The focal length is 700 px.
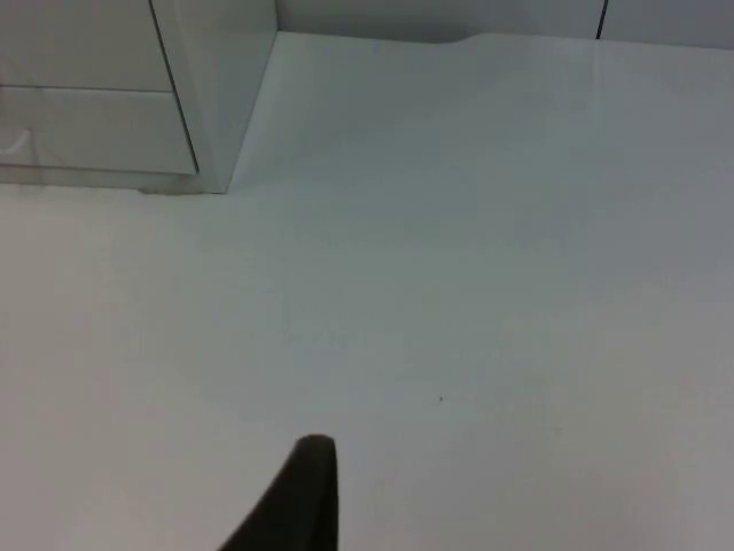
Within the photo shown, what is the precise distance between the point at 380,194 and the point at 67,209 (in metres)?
0.25

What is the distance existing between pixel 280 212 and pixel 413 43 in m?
0.27

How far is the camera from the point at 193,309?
49.4cm

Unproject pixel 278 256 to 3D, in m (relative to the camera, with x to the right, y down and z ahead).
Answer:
(-0.066, -0.029, 0.524)

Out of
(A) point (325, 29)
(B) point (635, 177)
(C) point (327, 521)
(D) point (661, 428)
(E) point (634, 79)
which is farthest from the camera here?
(A) point (325, 29)

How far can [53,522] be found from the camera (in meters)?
0.40

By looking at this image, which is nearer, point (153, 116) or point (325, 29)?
point (153, 116)

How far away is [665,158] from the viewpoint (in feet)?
1.90

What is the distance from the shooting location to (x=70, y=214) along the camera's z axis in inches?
22.13

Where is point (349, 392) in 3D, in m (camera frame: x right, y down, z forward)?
(-0.011, 0.061, 0.445)

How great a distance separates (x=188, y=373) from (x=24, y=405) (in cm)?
10.3

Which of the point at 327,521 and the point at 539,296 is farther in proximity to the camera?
the point at 539,296

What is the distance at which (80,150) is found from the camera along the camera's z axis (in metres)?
0.55

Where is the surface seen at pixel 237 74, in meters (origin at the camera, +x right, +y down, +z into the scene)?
(-0.108, -0.187, 0.594)

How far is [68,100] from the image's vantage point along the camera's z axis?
1.683 ft

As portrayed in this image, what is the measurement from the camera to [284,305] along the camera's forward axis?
493 millimetres

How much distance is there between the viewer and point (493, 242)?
525 mm

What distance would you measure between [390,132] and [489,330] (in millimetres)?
228

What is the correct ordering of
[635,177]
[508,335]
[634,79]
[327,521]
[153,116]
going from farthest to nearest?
1. [634,79]
2. [635,177]
3. [153,116]
4. [508,335]
5. [327,521]

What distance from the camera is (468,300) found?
0.49 metres

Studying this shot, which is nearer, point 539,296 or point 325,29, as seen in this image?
point 539,296

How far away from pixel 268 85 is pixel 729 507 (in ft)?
1.69

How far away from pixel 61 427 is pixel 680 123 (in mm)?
542
